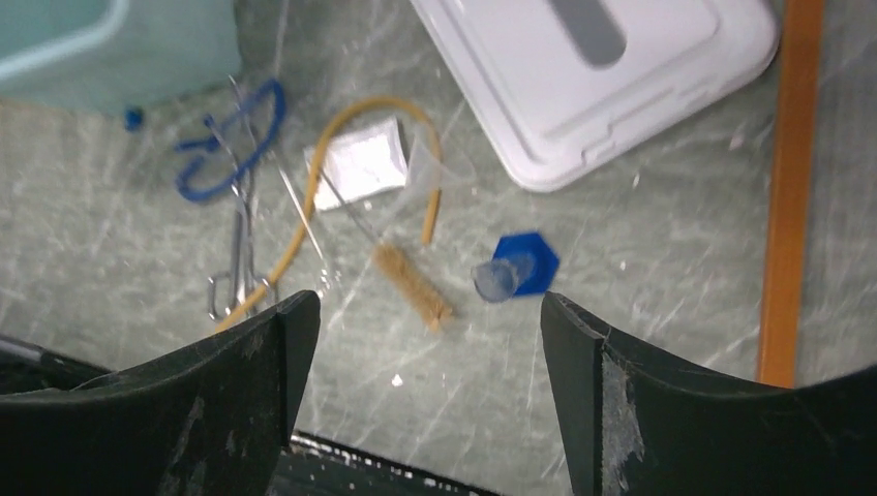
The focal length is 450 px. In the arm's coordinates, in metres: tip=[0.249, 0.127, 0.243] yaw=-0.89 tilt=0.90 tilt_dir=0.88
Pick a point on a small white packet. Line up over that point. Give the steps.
Small white packet: pixel (363, 167)
Spot straight below the gripper: (507, 271)
Error right in the picture ≈ -0.130 m
Error up in the picture ≈ 0.091 m
Picture right, in the arm's axes = (cos(yaw), sin(yaw)) = (cos(-0.89), sin(-0.89)) = (0.629, -0.777)
Picture up, in the arm's axes = (-sin(yaw), cos(yaw)) = (0.777, 0.629)
Move = error right × picture right + error up × picture up = -0.130 × (0.629, -0.777) + 0.091 × (0.777, 0.629) = (-0.011, 0.158) m
Goal = tip + move = (0.249, 0.127) + (-0.011, 0.158) = (0.238, 0.285) m
Length of the move = √((-0.011)² + 0.158²) = 0.158 m
Lined up before the move (within 0.02 m)? 0.158 ≥ 0.02, so no
